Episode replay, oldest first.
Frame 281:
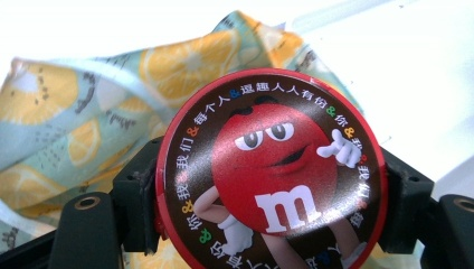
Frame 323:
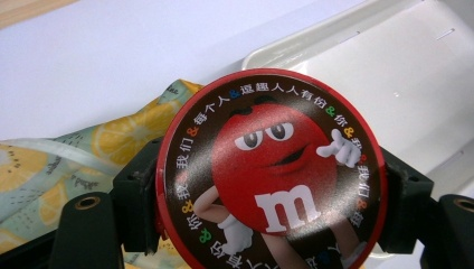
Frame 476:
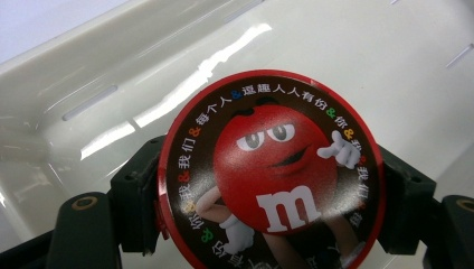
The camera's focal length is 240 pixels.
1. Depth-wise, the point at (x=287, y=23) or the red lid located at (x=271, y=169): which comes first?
Of the point at (x=287, y=23) and the red lid located at (x=271, y=169), the shallower in depth is the red lid located at (x=271, y=169).
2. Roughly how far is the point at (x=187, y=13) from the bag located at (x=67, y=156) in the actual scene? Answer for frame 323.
The 3D distance between the point at (x=187, y=13) and the bag located at (x=67, y=156) comes to 0.230 meters.
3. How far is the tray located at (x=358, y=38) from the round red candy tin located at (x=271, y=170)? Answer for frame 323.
The distance of the tray located at (x=358, y=38) from the round red candy tin located at (x=271, y=170) is about 0.294 meters.
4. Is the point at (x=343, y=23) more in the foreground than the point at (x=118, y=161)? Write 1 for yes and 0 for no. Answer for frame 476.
0
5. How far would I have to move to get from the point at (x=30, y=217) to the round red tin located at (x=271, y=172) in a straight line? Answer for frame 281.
The point at (x=30, y=217) and the round red tin located at (x=271, y=172) sit about 0.140 meters from each other.
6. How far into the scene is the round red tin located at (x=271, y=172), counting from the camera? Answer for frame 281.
Along the camera's viewing axis, the round red tin located at (x=271, y=172) is 0.070 meters out.
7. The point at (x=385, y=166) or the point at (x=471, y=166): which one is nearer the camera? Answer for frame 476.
Of the point at (x=471, y=166) and the point at (x=385, y=166), the one nearer the lens is the point at (x=385, y=166).
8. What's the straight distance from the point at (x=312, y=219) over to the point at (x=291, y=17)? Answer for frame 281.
As the crow flies, the point at (x=312, y=219) to the point at (x=291, y=17) is 0.196 meters.
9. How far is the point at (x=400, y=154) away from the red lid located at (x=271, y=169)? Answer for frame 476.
Measured in 3D, the distance from the point at (x=400, y=154) to the red lid located at (x=271, y=169) is 0.143 meters.
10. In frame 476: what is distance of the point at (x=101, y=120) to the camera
The range from the camera to the point at (x=101, y=120) is 0.146 meters.
